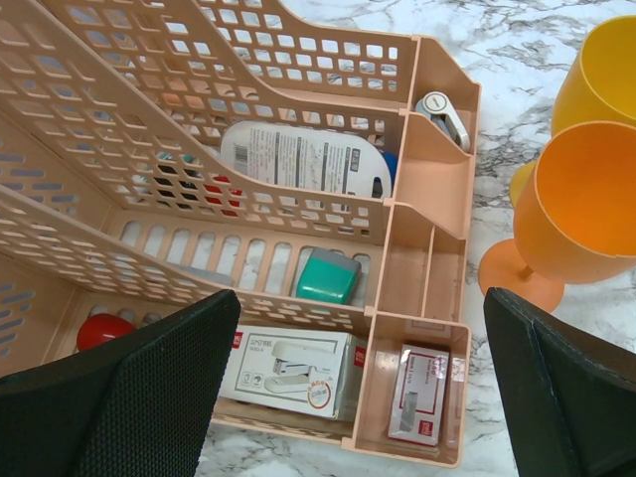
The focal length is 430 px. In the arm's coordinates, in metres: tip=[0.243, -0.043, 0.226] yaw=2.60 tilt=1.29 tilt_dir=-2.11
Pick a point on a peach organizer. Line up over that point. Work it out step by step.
Peach organizer: pixel (106, 84)
Spot straight below the gripper: (369, 357)
Gap right in the picture ≈ -0.140 m
Gap up in the picture ≈ 0.128 m
Picture right, in the arm's axes = (cos(yaw), sin(yaw)) = (cos(2.60), sin(2.60)) = (-0.857, 0.516)
Picture up, in the arm's axes = (-sin(yaw), cos(yaw)) = (-0.516, -0.857)
Move = gap right × picture right + gap up × picture up = -0.140 × (-0.857, 0.516) + 0.128 × (-0.516, -0.857) = (0.054, -0.182) m
New position = tip + move = (0.243, -0.043) + (0.054, -0.182) = (0.297, -0.225) m
Length of the move = √(0.054² + (-0.182)²) = 0.190 m
Lined up before the move (within 0.02 m)? 0.190 ≥ 0.02, so no
